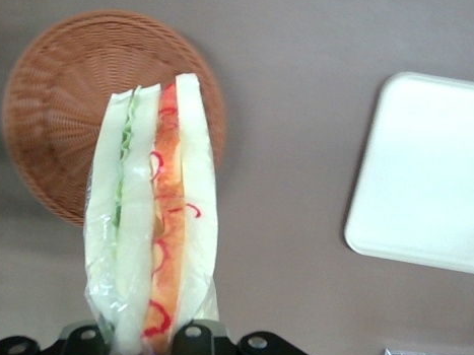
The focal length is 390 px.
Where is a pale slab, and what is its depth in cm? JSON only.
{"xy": [451, 176], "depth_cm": 56.1}
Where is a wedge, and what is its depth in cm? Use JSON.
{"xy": [151, 227], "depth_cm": 13.6}
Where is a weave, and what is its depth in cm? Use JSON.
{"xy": [66, 116], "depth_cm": 56.1}
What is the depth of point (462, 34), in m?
0.517
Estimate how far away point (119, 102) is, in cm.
17.9
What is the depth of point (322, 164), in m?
0.570
